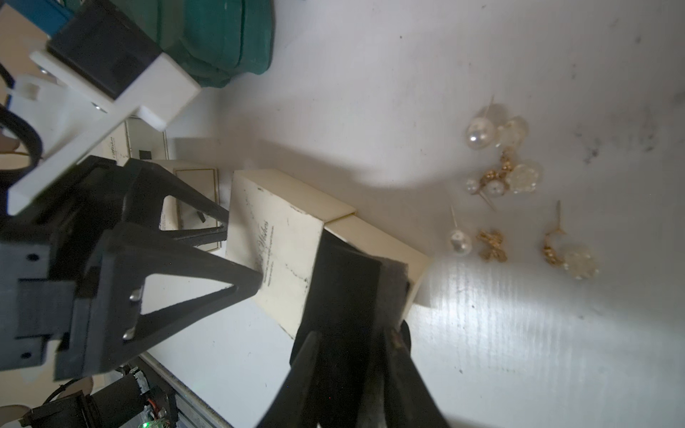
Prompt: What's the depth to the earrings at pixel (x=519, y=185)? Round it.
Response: 10 cm

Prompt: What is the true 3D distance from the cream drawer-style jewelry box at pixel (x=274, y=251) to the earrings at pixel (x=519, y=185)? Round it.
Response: 13 cm

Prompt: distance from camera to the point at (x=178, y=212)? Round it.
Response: 21 cm

